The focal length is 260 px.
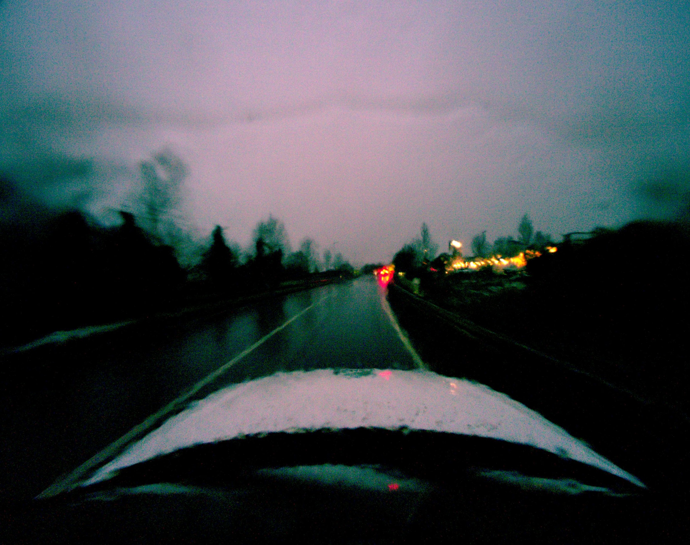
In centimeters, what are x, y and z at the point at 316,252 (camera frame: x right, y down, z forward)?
(-552, -301, 4209)

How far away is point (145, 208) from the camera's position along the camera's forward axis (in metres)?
11.7

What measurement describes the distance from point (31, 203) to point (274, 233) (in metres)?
19.1

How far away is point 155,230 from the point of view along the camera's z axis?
517 inches

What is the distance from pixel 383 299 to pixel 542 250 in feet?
96.8

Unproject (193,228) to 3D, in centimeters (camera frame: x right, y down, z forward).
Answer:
(-793, -212, 1312)

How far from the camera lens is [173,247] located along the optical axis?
1273cm

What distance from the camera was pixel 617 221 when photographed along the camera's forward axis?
32.7ft

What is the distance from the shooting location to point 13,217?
20220 mm

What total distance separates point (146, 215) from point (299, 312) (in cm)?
879

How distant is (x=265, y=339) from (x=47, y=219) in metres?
29.0

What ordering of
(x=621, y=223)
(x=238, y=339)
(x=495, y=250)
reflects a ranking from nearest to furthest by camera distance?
(x=238, y=339), (x=621, y=223), (x=495, y=250)

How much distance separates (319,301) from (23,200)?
26787 millimetres

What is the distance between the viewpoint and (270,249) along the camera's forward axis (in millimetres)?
26788

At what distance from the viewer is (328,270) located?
186ft

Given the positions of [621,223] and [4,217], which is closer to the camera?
[621,223]

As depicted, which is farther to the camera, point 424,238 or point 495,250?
point 495,250

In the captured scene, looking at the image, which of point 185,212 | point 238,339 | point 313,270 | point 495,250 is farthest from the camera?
point 495,250

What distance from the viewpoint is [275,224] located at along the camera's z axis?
2625 cm

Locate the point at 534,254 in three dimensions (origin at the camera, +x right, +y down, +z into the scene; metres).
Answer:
(23.85, -2.13, 33.27)

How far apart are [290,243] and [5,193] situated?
72.8 ft

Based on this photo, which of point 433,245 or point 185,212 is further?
point 433,245

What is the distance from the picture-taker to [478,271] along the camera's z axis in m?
53.6
